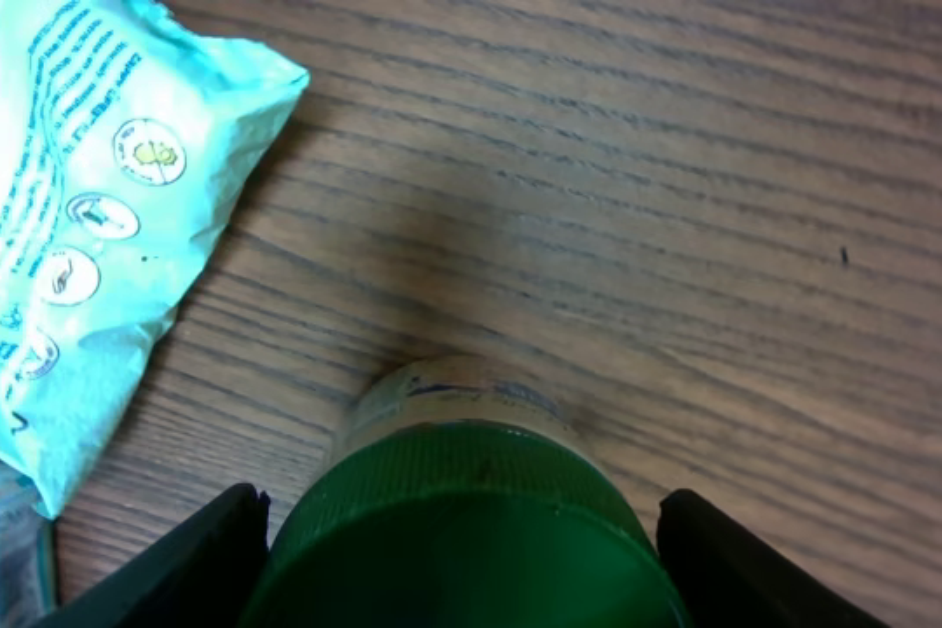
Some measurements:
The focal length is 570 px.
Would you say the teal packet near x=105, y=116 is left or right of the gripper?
I'd say left.
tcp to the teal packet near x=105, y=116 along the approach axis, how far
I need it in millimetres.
Looks like 38 mm.
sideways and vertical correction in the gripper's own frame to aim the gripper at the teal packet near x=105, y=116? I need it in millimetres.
The gripper should go 70 mm left and 61 mm up.
